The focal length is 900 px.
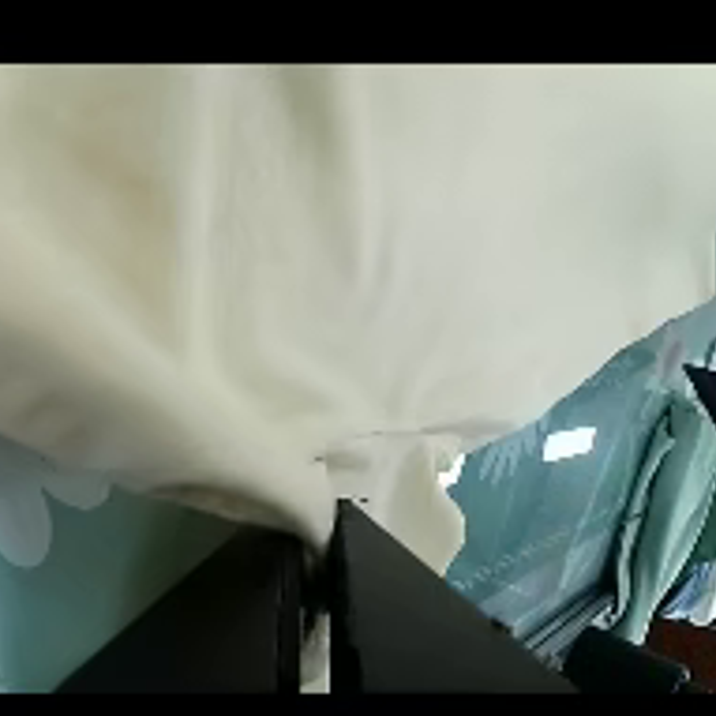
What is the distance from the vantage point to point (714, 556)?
1184mm

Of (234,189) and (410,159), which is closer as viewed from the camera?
(234,189)

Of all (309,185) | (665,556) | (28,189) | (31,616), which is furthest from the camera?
(665,556)

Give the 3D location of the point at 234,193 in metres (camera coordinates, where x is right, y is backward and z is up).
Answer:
(-0.029, -0.213, 0.039)

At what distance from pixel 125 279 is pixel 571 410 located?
0.365 meters

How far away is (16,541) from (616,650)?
0.547m

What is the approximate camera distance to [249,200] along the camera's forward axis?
8.59 inches

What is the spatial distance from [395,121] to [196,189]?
0.080 meters

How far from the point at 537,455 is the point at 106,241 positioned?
0.343m

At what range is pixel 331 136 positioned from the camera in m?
0.232

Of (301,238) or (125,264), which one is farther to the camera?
(301,238)

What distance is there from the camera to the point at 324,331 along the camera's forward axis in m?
0.255

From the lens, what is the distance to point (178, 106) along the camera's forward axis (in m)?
0.186

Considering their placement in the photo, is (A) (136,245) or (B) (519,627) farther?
(B) (519,627)

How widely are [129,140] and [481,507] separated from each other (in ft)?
0.965

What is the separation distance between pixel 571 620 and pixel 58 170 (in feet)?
1.871

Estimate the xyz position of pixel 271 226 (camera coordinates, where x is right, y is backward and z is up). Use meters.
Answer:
(-0.022, -0.226, 0.033)

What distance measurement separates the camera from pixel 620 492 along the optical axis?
684 mm

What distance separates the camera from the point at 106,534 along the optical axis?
0.678ft

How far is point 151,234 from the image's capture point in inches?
7.43

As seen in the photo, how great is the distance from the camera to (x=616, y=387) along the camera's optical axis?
57.7 cm

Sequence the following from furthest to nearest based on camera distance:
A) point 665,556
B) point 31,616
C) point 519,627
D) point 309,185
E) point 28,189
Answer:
point 665,556, point 519,627, point 309,185, point 31,616, point 28,189

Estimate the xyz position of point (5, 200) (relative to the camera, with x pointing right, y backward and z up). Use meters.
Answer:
(-0.062, -0.157, 0.028)
